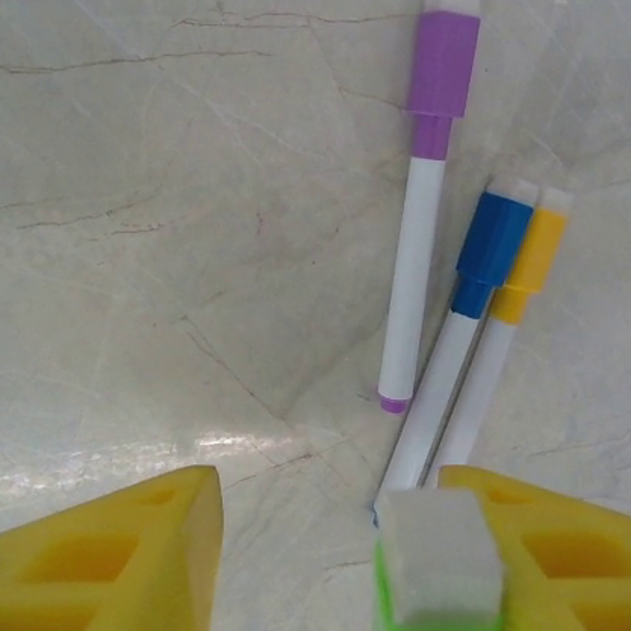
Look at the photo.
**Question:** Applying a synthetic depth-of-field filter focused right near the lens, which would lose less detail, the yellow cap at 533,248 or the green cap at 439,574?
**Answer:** the green cap

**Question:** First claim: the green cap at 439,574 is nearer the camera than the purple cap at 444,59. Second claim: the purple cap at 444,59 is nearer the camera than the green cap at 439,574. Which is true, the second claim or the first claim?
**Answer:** the first claim

